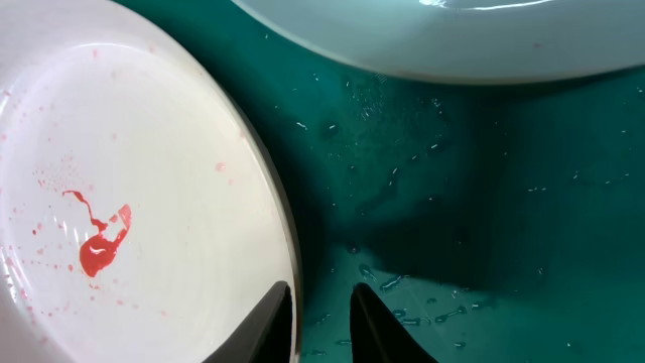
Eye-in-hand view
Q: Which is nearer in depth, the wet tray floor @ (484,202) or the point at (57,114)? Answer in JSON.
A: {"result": "wet tray floor @ (484,202)"}
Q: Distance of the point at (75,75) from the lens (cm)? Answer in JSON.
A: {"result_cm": 13.2}
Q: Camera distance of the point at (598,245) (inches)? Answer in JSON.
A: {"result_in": 3.3}
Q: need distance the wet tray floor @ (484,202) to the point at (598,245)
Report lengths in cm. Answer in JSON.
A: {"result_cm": 2.9}
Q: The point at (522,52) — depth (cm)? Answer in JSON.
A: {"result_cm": 7.9}
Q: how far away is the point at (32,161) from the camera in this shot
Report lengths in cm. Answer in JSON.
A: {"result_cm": 15.1}
